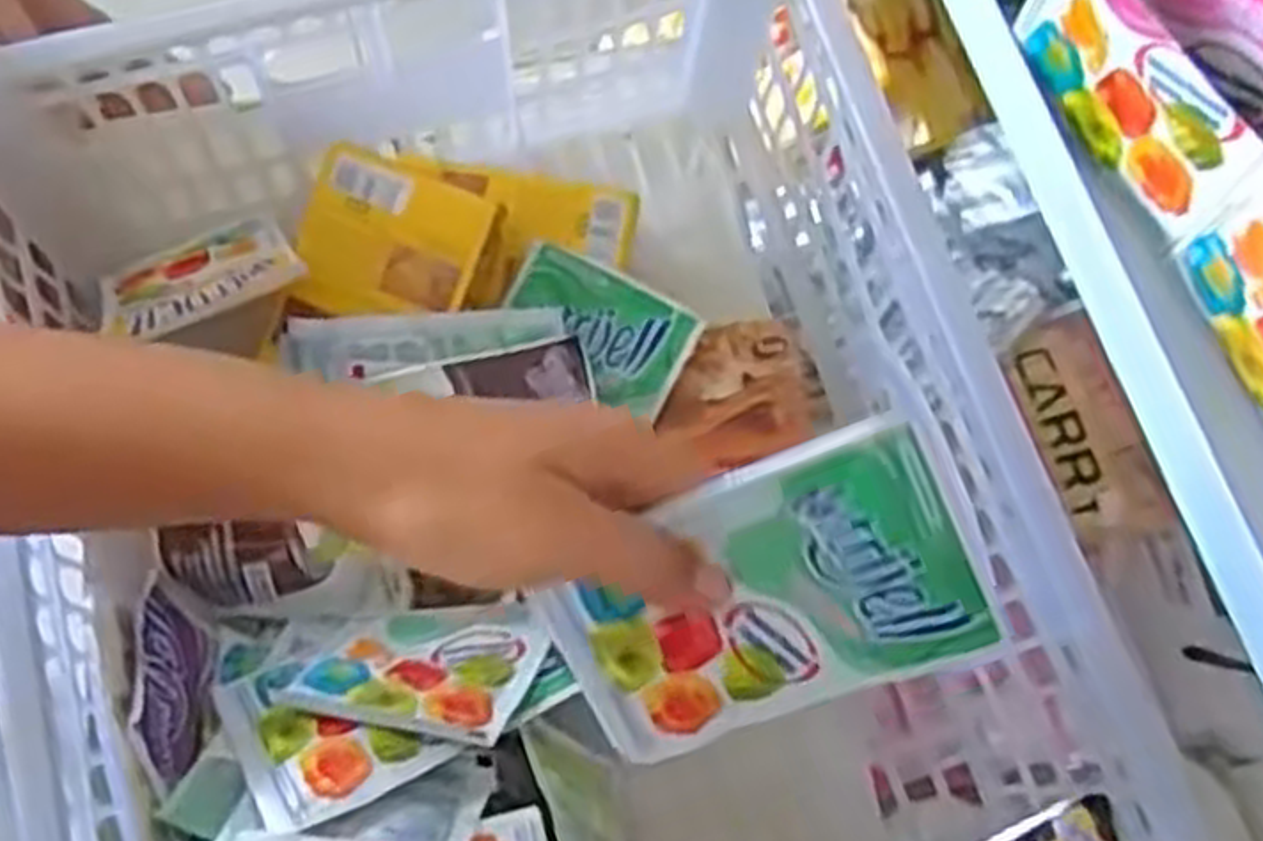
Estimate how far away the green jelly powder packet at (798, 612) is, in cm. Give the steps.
Edge pixels: (574, 678), (958, 528)
Real size ~ 11.3 cm
Size in the image = sqrt((958 - 574)**2 + (678 - 528)**2) = 412 px
Focal length ~ 1260 px
Depth = focal length * real size / size in the image = 1260 * 11.3 / 412 = 34.6 cm
